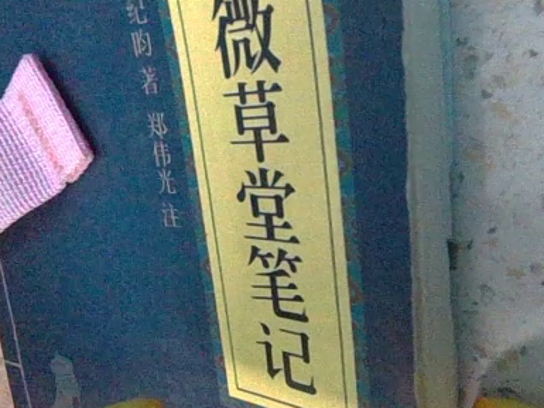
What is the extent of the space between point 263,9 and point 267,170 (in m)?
0.03

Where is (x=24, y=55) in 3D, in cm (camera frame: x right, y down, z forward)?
(-5.2, -3.1, 12.0)

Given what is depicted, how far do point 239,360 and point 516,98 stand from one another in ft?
0.22

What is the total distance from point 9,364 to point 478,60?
15.6cm

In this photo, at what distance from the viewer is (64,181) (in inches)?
4.91

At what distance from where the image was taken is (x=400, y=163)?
0.256 ft

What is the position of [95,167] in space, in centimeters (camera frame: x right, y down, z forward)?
(-3.7, -0.8, 12.0)

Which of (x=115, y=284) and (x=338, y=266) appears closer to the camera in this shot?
(x=338, y=266)

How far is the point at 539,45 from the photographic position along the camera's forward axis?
2.95 inches

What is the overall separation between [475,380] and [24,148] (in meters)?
0.10

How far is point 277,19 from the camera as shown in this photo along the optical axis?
0.271 feet

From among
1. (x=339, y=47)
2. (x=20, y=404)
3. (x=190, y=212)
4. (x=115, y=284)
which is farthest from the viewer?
(x=20, y=404)

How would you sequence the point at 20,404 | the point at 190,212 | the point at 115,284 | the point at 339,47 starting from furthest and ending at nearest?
the point at 20,404 → the point at 115,284 → the point at 190,212 → the point at 339,47

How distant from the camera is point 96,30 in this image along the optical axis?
0.359ft

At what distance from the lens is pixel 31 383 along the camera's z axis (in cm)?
16.0

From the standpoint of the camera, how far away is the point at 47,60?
122 millimetres

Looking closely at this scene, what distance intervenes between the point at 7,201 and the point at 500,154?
0.11 metres

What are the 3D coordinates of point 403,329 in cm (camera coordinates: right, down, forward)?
(2.0, 1.9, 8.4)

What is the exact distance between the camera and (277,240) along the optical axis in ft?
0.30

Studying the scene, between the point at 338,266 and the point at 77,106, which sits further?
the point at 77,106

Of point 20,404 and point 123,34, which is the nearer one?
point 123,34

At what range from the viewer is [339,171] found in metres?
0.08
